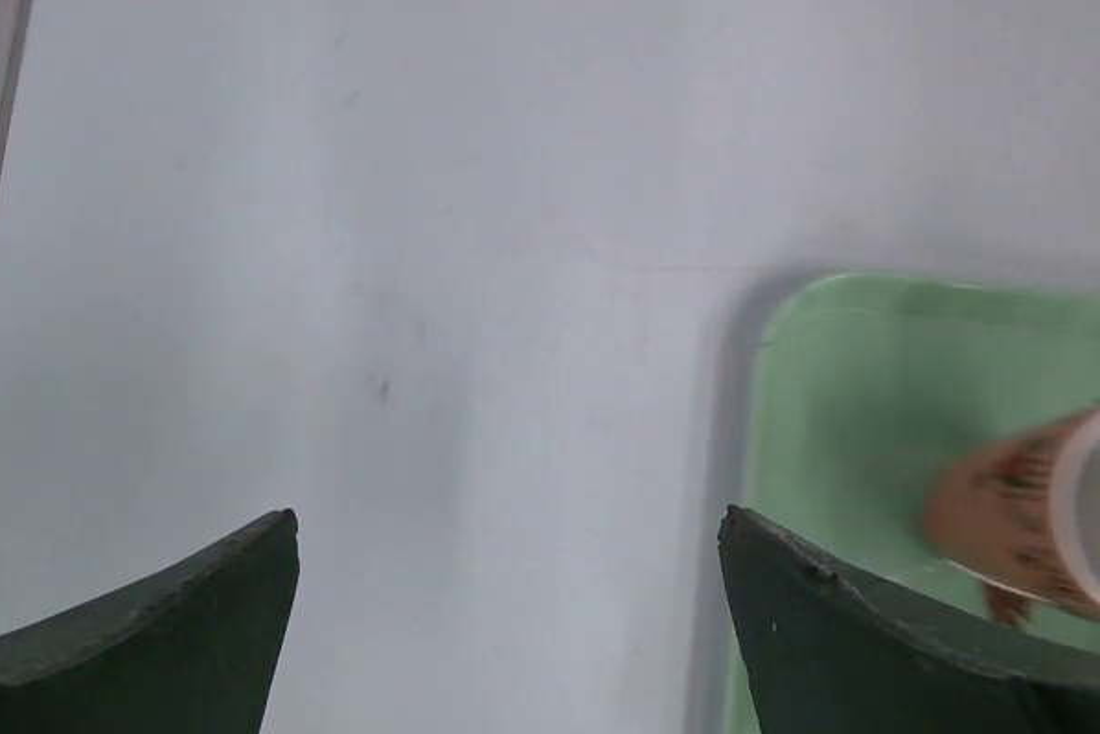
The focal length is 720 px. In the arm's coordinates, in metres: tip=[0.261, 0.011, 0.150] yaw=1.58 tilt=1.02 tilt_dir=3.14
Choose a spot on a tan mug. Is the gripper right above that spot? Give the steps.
Tan mug: at (1012, 512)
Going straight down, the gripper lands at: (508, 539)
Gap right in the picture ≈ 0.158 m
Gap up in the picture ≈ 0.006 m
Picture right, in the arm's axes = (cos(yaw), sin(yaw)) = (cos(1.58), sin(1.58)) = (-0.009, 1.000)
Picture up, in the arm's axes = (-sin(yaw), cos(yaw)) = (-1.000, -0.009)
Move = gap right * picture right + gap up * picture up = 0.158 * (-0.009, 1.000) + 0.006 * (-1.000, -0.009) = (-0.007, 0.158) m
New position = tip + move = (0.261, 0.011) + (-0.007, 0.158) = (0.254, 0.169) m
Distance to move = sqrt((-0.007)^2 + 0.158^2) = 0.158 m
Lined up (within 0.02 m)? 0.158 >= 0.02, so no
